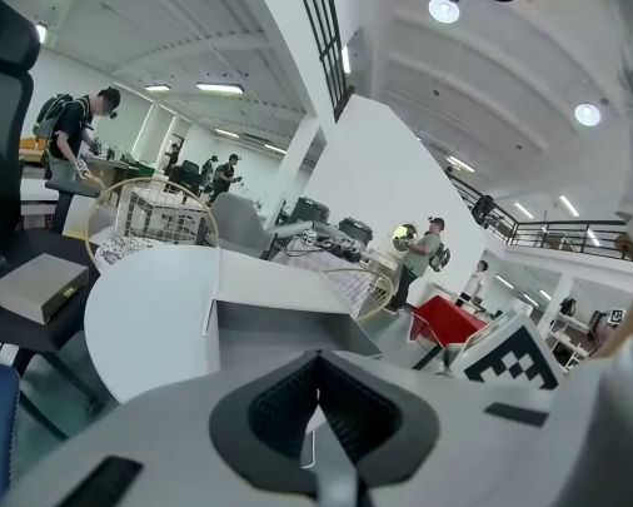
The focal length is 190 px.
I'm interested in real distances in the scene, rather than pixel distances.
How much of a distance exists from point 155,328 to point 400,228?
12.709ft

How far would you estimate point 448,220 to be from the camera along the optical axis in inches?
132.16

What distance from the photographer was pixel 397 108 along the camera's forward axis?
5.43 meters

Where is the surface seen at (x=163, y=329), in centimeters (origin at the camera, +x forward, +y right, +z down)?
(20.0, -20.4, 10.0)

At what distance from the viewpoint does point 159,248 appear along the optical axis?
0.36 m

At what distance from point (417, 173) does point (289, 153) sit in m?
2.50

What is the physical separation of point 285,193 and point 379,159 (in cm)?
200.7

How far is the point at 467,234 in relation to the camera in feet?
10.84

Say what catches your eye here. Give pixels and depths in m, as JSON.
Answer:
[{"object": "box", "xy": [275, 292], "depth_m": 0.289}]

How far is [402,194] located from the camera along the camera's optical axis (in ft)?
11.41

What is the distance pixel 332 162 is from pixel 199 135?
4.54m

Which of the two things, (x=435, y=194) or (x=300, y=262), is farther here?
(x=435, y=194)

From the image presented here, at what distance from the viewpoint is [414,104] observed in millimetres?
4855

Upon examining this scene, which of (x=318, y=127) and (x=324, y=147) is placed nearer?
(x=318, y=127)

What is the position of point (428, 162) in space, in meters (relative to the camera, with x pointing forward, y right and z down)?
(3.313, 2.263, -1.873)

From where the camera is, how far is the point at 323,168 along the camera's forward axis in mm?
3722

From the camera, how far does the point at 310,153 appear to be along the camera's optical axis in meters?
5.20

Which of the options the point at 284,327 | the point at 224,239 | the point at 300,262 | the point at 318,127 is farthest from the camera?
the point at 318,127
